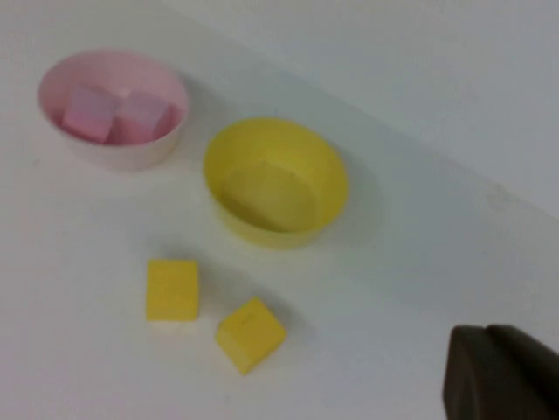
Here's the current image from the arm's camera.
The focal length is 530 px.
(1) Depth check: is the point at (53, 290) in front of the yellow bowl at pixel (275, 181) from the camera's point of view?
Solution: yep
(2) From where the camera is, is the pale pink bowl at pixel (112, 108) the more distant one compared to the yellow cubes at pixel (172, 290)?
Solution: yep
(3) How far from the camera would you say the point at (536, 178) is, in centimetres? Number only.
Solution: 53.9
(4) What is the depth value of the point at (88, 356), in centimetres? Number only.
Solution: 39.1
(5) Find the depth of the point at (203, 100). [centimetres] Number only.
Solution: 56.7
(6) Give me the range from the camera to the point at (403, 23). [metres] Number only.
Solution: 0.492
